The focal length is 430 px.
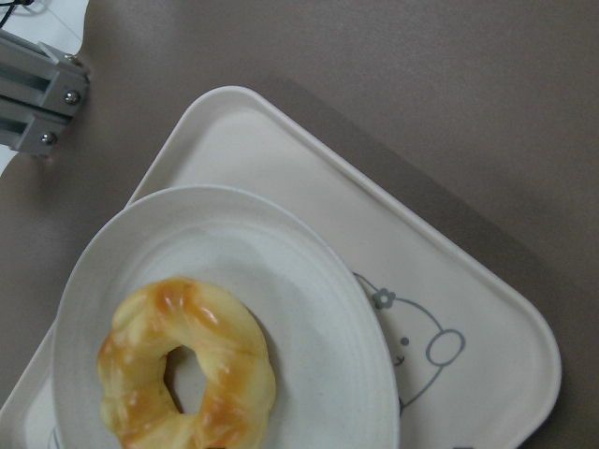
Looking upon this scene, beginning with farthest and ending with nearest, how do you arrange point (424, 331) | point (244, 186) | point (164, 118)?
point (164, 118)
point (244, 186)
point (424, 331)

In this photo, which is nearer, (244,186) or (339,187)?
(339,187)

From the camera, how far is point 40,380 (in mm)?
308

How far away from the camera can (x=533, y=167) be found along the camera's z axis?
0.184m

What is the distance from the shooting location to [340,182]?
22.0 centimetres

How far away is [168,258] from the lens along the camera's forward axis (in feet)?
0.852

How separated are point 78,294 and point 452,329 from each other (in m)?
0.222

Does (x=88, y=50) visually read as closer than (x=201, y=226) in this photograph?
No

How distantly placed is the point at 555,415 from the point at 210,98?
230mm

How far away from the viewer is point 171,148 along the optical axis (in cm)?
26.2

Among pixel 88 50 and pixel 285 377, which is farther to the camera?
pixel 88 50

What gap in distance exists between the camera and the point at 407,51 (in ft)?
0.686

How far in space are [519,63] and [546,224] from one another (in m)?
0.071

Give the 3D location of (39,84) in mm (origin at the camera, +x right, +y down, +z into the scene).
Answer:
(-172, -92, 285)

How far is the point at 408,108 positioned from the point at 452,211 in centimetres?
5.4

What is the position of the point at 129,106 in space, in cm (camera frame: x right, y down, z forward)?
(-11.3, -7.7, 28.6)

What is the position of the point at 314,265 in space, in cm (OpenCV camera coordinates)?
(0.7, 2.1, 21.2)

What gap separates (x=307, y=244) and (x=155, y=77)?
6.14 inches

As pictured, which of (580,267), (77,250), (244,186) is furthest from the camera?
(77,250)

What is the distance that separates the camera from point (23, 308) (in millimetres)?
323

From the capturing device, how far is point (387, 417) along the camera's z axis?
0.188m

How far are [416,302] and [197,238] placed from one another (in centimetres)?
12.7

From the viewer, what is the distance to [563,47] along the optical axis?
0.594 feet
